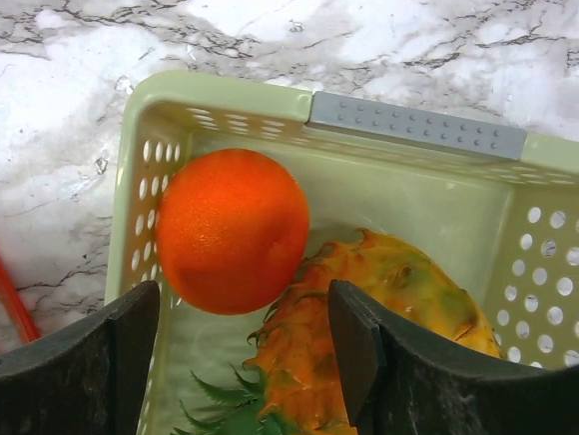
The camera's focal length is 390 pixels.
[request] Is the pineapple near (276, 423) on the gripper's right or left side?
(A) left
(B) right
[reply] B
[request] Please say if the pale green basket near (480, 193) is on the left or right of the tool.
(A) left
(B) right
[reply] B
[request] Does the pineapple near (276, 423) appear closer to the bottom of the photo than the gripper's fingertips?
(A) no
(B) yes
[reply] B
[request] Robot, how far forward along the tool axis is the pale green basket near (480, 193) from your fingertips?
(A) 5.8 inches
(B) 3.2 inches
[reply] B
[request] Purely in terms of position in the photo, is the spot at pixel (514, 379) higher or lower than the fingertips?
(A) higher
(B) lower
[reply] B
